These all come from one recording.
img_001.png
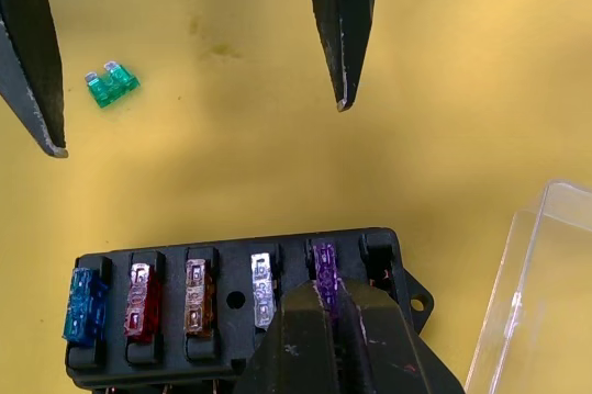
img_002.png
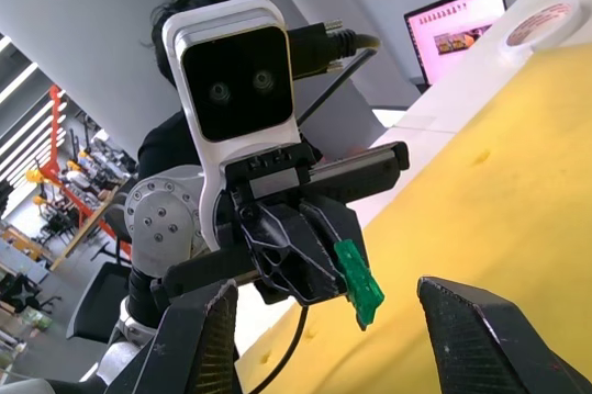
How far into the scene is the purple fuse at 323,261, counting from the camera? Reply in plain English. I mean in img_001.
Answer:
The camera sees the purple fuse at 323,261 at a depth of 4.2 inches.
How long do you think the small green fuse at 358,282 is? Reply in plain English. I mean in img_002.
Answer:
A ruler laid along the small green fuse at 358,282 would read about 0.9 inches.
